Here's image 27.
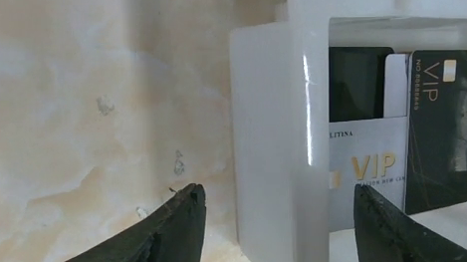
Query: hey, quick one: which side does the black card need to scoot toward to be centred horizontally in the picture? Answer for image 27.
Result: left
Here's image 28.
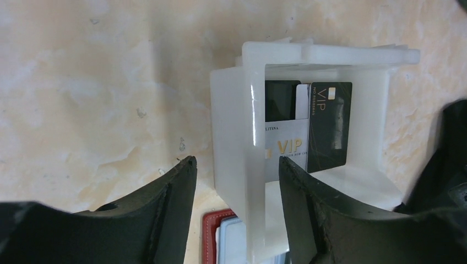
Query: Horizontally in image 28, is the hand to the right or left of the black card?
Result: left
